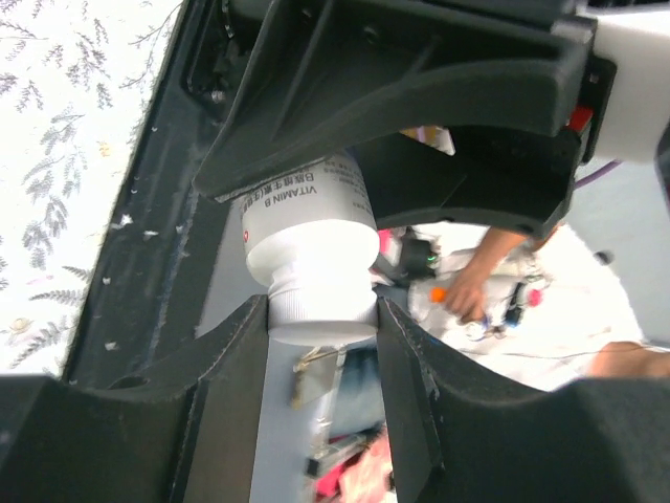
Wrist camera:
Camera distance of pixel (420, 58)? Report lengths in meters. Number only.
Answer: 0.111
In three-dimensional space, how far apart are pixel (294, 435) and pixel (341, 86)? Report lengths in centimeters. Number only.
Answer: 63.0
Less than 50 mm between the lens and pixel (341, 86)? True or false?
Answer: False.
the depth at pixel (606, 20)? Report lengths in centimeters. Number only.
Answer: 10.1
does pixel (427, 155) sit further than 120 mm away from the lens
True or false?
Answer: True.
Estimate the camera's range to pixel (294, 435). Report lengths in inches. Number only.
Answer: 25.9
